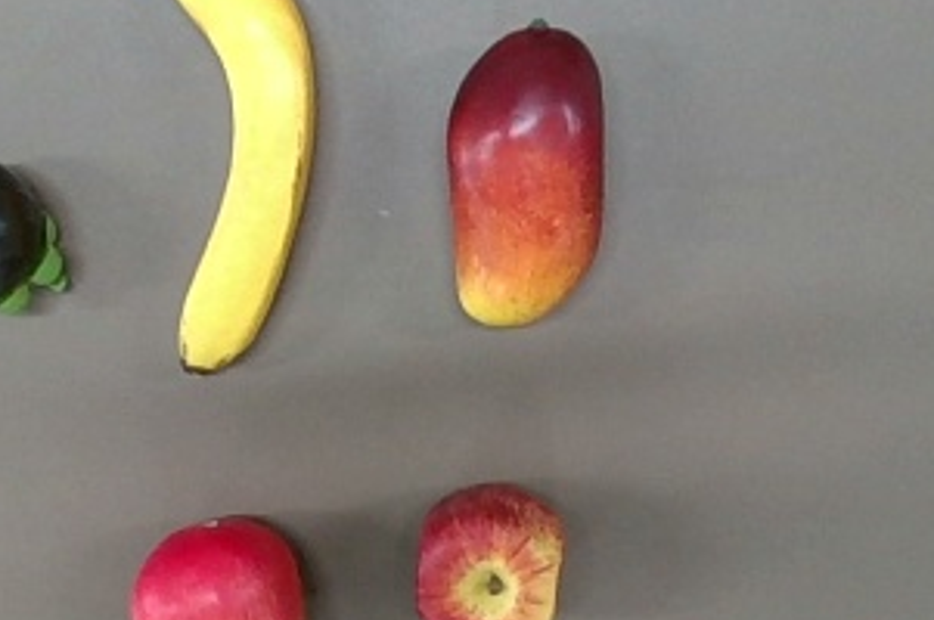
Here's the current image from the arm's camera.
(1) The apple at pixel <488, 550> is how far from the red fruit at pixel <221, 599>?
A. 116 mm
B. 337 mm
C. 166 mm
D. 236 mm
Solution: A
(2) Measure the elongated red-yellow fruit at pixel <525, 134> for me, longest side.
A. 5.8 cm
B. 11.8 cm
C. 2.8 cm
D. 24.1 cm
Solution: B
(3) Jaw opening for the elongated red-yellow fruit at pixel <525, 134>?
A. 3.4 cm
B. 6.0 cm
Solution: B
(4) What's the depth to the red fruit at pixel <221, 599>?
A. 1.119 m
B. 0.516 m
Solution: B
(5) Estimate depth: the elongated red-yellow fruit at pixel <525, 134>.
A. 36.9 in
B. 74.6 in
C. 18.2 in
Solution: C
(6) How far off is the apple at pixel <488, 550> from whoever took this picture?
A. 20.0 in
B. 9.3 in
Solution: A
